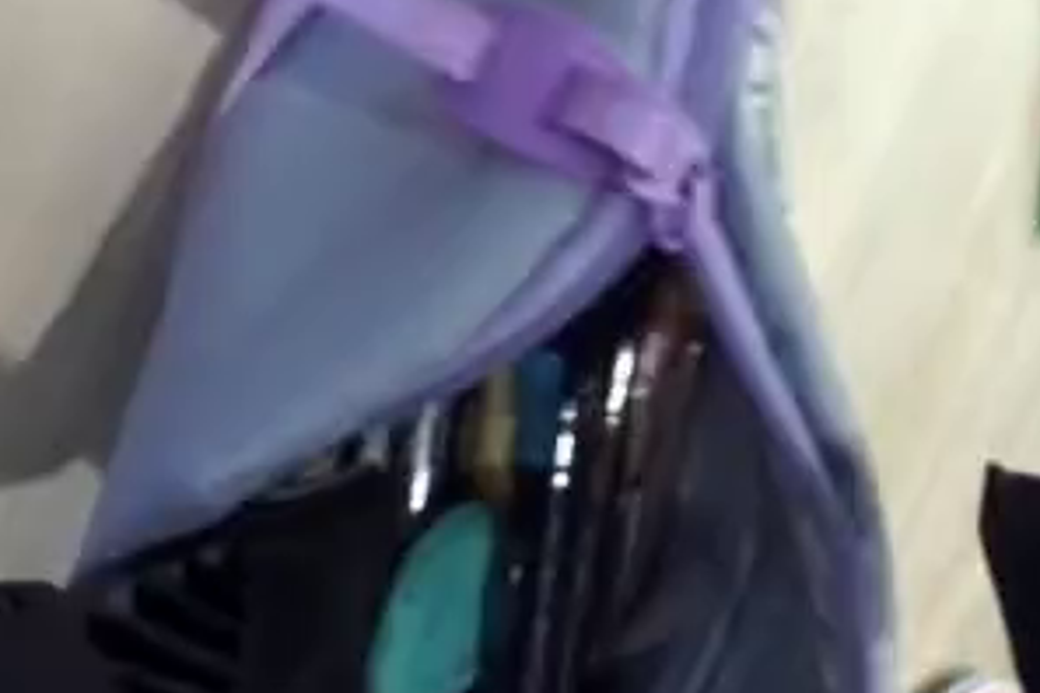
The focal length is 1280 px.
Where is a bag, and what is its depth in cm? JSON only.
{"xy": [484, 173], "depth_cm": 17.6}
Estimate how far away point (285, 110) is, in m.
0.192
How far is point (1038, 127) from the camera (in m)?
0.374
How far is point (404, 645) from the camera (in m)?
0.239
